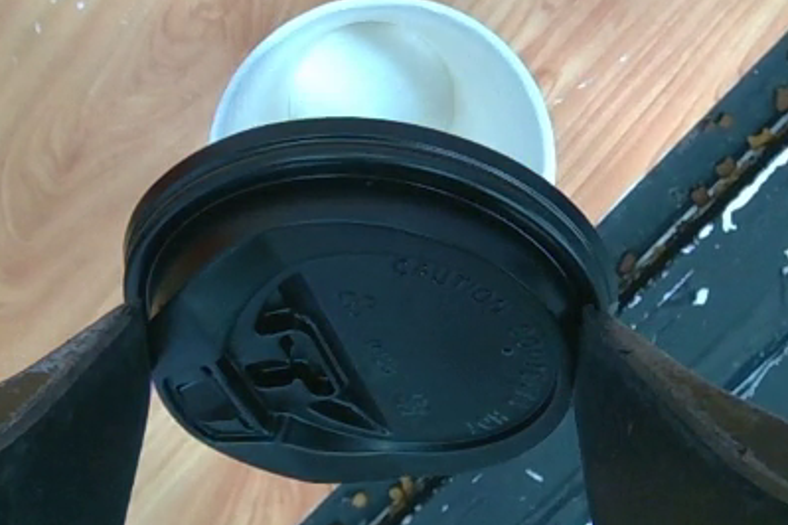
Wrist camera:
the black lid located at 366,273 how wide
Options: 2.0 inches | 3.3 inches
3.3 inches
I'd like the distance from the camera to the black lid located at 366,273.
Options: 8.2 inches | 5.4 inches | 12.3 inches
5.4 inches
